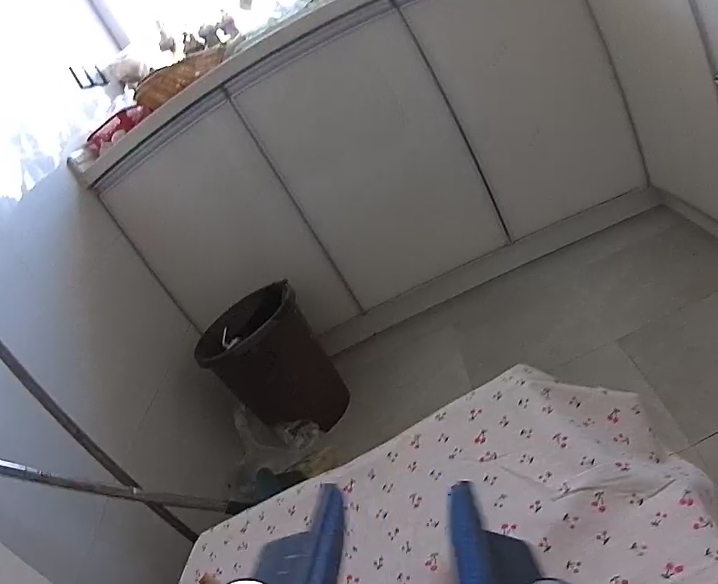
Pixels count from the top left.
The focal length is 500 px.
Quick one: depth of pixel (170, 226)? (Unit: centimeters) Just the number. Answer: 112.7
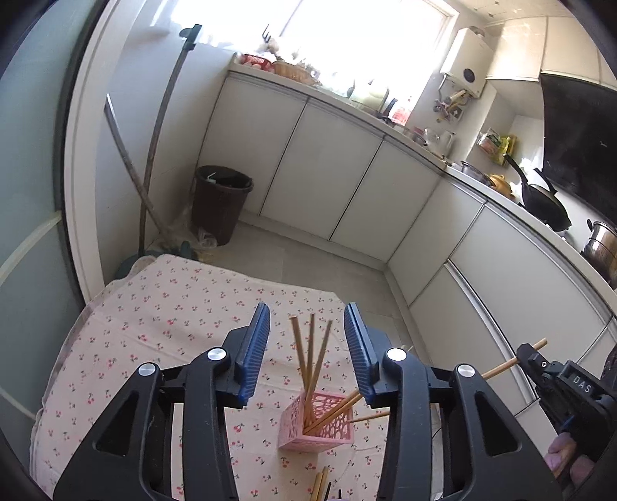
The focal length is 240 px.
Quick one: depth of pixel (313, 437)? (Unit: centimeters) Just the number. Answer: 21.8
